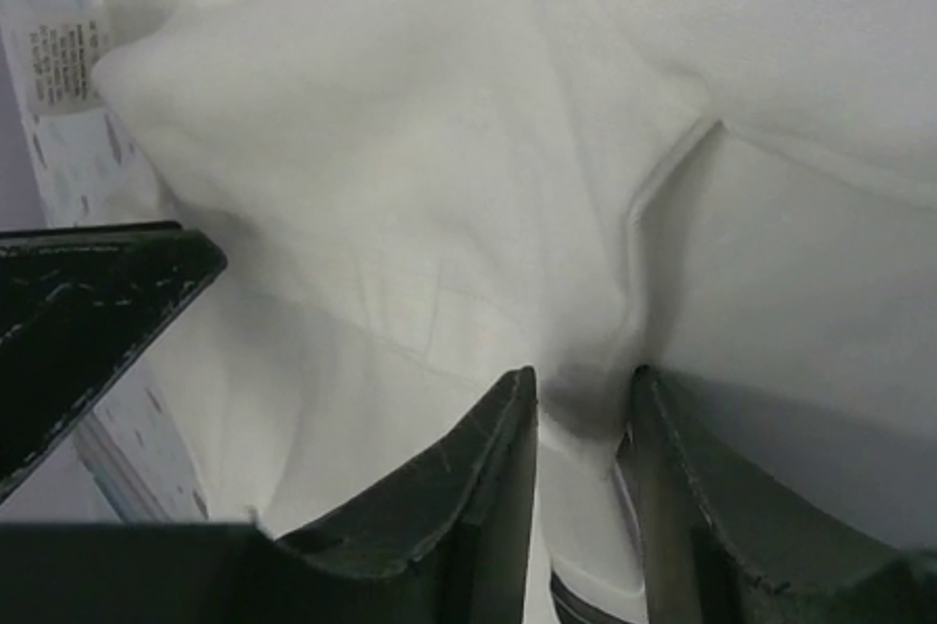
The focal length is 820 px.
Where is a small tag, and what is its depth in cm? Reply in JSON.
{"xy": [65, 44], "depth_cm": 23.0}
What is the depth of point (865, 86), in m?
0.102
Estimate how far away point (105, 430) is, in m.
0.527
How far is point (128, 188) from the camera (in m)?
0.322
